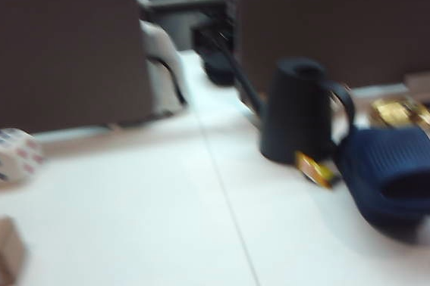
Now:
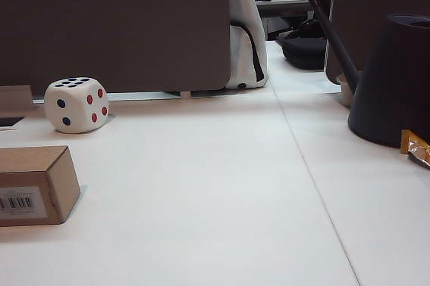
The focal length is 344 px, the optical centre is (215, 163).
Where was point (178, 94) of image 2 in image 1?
[106, 125]
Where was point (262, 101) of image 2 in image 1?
[186, 127]
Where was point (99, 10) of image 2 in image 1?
[18, 62]
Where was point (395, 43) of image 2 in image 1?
[282, 86]
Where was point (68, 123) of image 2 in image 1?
[2, 178]
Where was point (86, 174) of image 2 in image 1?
[30, 230]
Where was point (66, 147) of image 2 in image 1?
[9, 215]
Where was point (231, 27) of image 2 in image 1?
[150, 63]
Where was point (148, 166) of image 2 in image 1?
[87, 212]
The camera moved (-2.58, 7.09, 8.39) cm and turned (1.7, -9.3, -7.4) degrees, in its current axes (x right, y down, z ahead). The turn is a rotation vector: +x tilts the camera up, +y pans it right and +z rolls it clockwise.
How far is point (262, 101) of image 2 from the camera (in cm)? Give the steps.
Match in image 1: (186, 127)
Lens distortion: small
Without the rotation = (186, 127) rotated by (-1.7, 9.3, 7.4) degrees = (246, 137)
Disparity in y = 137 - 101 = 36 px
Pixels from centre = 137 - 163 = -26 px
Depth = (focal length * move down - pixels from centre * move ahead) / disparity = (344 * 7.09 - (-26) * 8.39) / 36 = (2438.96 - (-218.14)) / 36 = 2657.1 / 36 = 73.8 cm
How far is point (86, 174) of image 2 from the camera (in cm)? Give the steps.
Match in image 1: (30, 230)
Lens distortion: small
Without the rotation = (30, 230) rotated by (-1.7, 9.3, 7.4) degrees = (89, 216)
Disparity in y = 216 - 174 = 42 px
Pixels from centre = 216 - 163 = 53 px
Depth = (focal length * move down - pixels from centre * move ahead) / disparity = (344 * 7.09 - 53 * 8.39) / 42 = (2438.96 - 444.67) / 42 = 1994.29 / 42 = 47.5 cm
